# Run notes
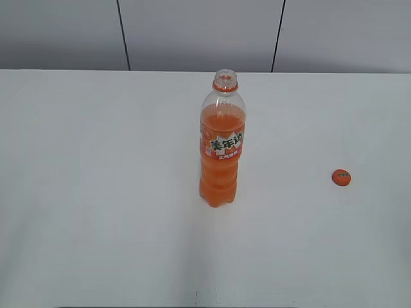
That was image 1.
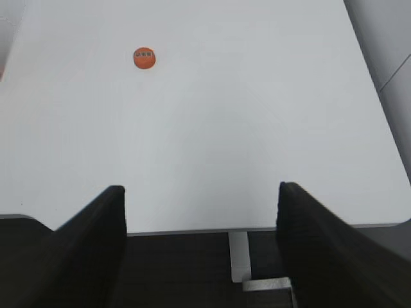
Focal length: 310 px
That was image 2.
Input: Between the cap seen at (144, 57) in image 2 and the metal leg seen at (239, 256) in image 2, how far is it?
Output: 73.8 cm.
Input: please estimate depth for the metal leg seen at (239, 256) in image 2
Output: 97.5 cm.
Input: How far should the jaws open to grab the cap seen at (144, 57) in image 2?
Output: 3.1 cm.
